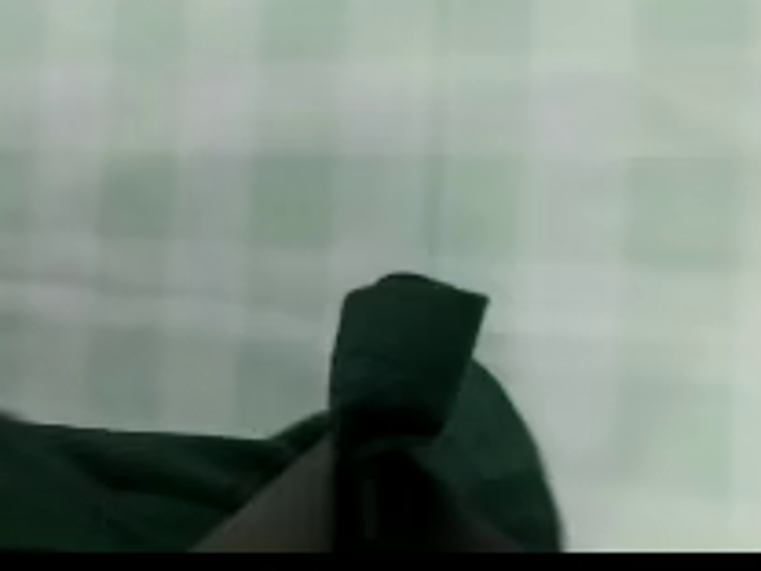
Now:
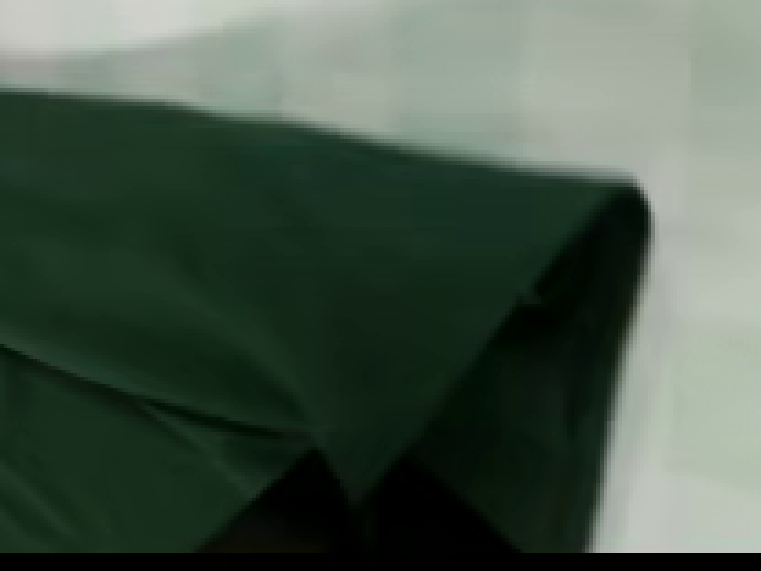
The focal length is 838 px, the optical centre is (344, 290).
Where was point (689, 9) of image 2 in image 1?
out of view
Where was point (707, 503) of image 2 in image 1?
out of view
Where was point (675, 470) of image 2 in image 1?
out of view
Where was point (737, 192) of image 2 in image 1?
out of view
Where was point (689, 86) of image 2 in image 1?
out of view
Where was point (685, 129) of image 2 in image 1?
out of view
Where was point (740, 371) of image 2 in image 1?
out of view
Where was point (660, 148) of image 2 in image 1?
out of view
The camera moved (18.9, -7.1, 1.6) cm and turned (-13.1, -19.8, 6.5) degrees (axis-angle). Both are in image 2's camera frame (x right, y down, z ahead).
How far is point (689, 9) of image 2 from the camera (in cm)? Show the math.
Same point in image 1: out of view, so can't triangulate
Depth by eye ≈ 18.1 cm
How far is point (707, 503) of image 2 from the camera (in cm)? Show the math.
Same point in image 1: out of view, so can't triangulate
Depth by eye ≈ 19.9 cm
